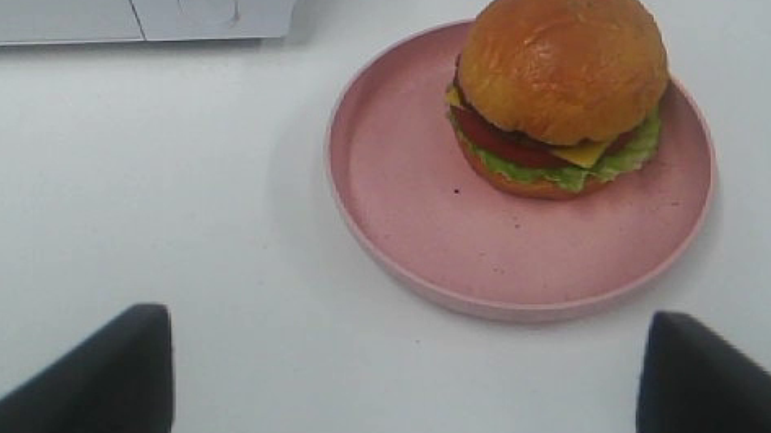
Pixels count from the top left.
After a 0.5 m push forward along its pointing axis, is the end effector still shy of the matte pink round plate at (408, 214)? Answer yes or no. Answer: No
